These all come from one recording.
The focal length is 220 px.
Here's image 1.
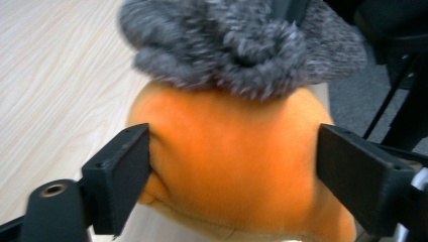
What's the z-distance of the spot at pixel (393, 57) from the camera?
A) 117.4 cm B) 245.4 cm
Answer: A) 117.4 cm
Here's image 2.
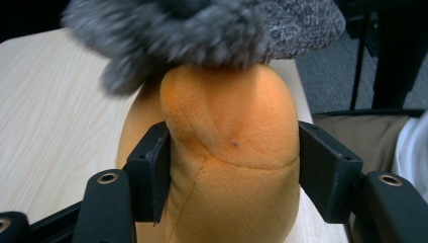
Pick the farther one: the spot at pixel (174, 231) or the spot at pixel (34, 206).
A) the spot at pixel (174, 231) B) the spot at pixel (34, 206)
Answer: B) the spot at pixel (34, 206)
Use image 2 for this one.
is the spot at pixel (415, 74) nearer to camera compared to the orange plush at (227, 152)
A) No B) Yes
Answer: A) No
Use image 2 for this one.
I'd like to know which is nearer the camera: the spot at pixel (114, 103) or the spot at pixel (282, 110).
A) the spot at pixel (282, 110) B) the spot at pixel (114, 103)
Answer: A) the spot at pixel (282, 110)
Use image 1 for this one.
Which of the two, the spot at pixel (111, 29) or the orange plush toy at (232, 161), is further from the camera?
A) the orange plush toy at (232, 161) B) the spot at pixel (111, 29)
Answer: B) the spot at pixel (111, 29)
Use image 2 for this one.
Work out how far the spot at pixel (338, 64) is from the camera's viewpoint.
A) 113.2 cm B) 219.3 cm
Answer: A) 113.2 cm
